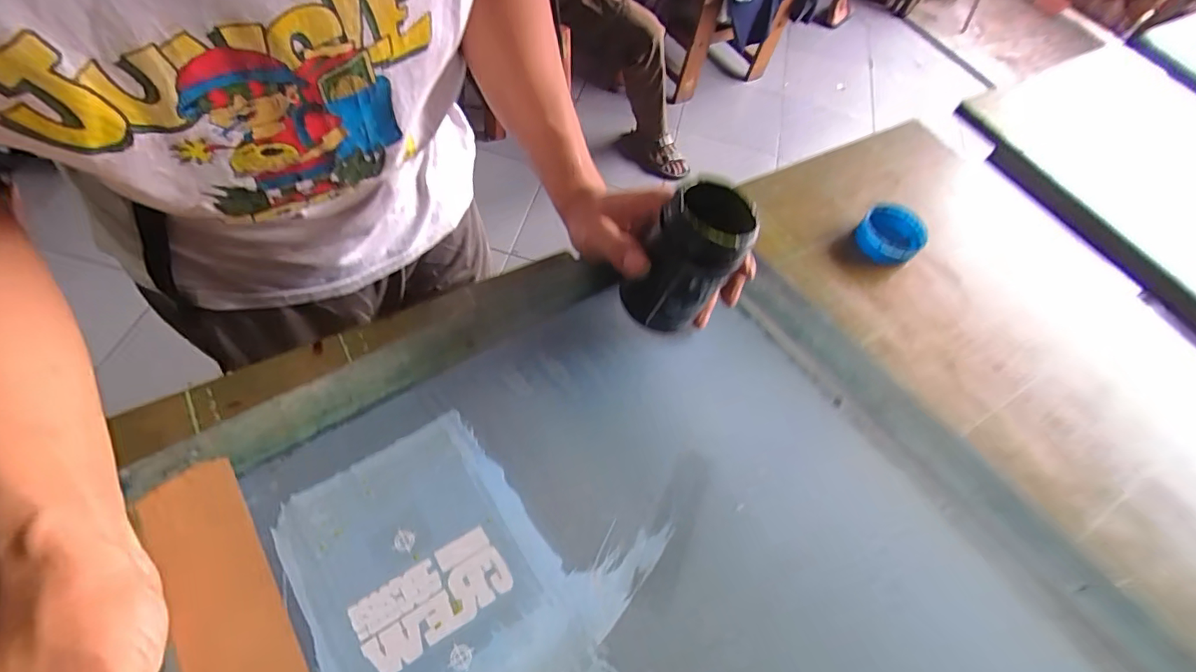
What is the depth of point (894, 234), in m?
0.505
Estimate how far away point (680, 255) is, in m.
0.318
